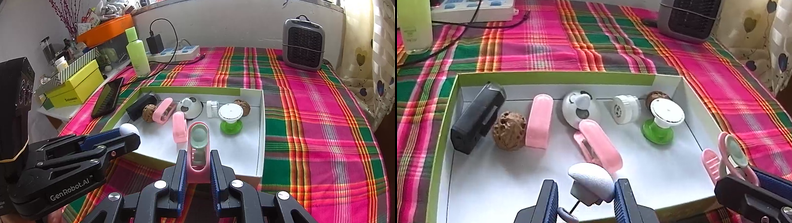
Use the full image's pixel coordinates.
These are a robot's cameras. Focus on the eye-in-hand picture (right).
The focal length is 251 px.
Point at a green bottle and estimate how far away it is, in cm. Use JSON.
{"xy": [413, 5], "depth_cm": 23.7}
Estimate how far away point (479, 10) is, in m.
0.353
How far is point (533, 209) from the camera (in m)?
0.096
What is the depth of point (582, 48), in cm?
34.4
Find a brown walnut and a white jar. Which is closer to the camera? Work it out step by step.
Brown walnut: pixel (509, 130), depth ≈ 18.5 cm
White jar: pixel (626, 109), depth ≈ 22.8 cm
Compare the depths: 18.5 < 22.8
Answer: brown walnut
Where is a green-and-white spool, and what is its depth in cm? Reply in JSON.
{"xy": [661, 121], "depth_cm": 21.7}
